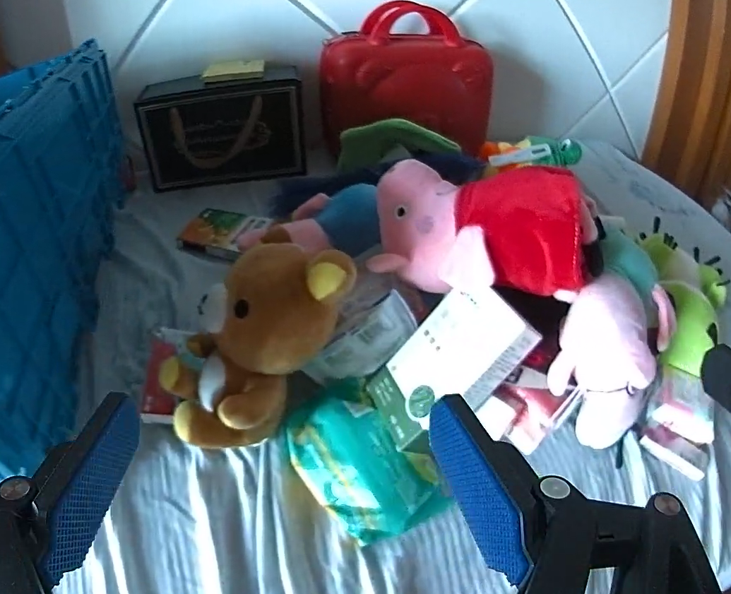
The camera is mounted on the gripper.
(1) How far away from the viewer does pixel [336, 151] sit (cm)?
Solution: The range from the camera to pixel [336, 151] is 72.3 centimetres.
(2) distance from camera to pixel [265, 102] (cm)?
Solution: The estimated depth of pixel [265, 102] from the camera is 62.9 centimetres.
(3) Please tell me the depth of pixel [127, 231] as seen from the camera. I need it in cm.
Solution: The range from the camera to pixel [127, 231] is 60.5 centimetres.
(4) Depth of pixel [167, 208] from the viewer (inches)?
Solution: Looking through the camera, pixel [167, 208] is about 25.8 inches away.
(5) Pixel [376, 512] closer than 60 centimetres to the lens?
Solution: yes
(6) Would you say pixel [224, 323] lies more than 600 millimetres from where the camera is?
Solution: no
